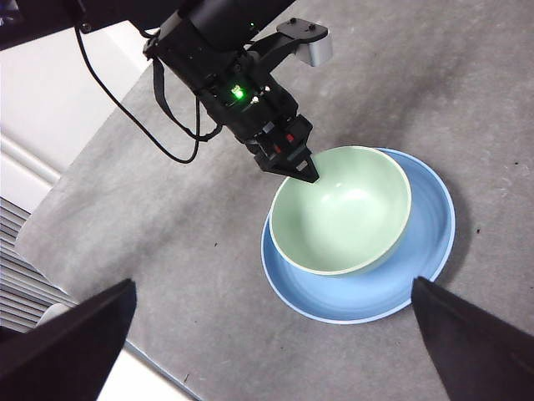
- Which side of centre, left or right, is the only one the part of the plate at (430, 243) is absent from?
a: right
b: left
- b
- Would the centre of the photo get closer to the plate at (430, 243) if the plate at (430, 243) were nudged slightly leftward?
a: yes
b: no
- a
